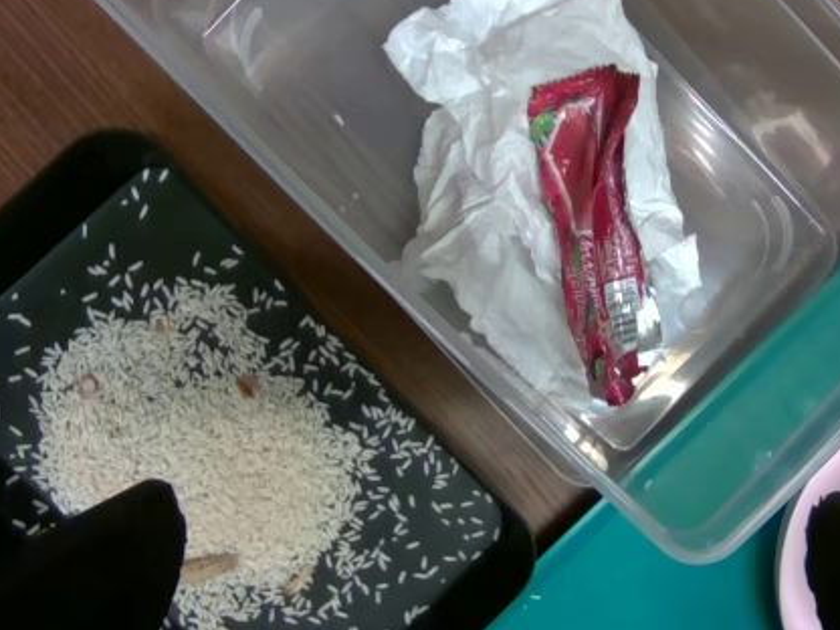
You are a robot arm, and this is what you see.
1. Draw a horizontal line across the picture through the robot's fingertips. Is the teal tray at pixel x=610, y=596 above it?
No.
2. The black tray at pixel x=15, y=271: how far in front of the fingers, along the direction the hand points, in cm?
Roughly 19.9cm ahead of the tips.
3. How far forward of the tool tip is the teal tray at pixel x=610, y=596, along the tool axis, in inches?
Roughly 6.2in.
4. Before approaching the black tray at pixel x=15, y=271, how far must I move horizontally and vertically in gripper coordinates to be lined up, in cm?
Move the gripper 22.2cm to the left and 5.2cm down.
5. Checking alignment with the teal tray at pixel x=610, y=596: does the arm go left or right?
That's right.
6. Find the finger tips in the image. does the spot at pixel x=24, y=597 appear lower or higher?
In the image, the spot at pixel x=24, y=597 appears lower than the finger tips.
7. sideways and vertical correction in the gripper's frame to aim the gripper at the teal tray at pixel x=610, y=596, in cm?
The in-plane displacement from the gripper axis to the teal tray at pixel x=610, y=596 amounts to 5.7cm to the right and 21.4cm down.
